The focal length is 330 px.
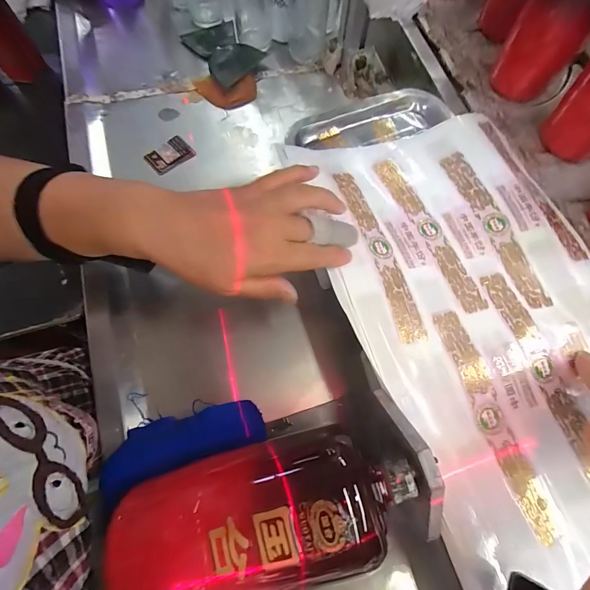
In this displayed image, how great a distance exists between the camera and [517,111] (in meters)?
0.439

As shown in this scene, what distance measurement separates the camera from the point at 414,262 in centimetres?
32.4

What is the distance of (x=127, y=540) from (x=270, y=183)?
262 mm

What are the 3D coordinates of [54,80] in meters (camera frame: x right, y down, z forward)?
(-0.471, -0.420, 0.649)

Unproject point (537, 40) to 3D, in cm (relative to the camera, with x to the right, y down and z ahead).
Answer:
(28.6, -30.0, 39.0)

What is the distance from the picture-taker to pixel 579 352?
0.975 feet

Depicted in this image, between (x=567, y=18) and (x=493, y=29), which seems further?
(x=493, y=29)

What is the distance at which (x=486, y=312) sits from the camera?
1.018 ft

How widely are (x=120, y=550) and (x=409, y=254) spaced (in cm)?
32.1

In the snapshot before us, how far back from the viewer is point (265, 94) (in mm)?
457

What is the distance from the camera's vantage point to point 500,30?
1.506ft

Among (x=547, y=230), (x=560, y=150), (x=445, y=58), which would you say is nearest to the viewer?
(x=547, y=230)

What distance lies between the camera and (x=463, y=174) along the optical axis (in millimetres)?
367

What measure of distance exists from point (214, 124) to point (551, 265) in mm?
421

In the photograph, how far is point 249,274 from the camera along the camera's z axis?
0.248 meters

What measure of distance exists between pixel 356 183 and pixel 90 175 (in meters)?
0.242

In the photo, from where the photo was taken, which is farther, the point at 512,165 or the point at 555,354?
the point at 512,165

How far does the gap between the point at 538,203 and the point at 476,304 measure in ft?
0.477

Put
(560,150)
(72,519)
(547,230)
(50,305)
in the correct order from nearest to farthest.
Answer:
(72,519) < (547,230) < (560,150) < (50,305)

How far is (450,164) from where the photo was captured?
0.371 meters

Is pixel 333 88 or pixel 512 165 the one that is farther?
pixel 333 88

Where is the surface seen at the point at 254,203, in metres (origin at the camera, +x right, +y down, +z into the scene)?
(-0.029, -0.067, 0.242)

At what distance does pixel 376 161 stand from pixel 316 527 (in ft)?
1.123
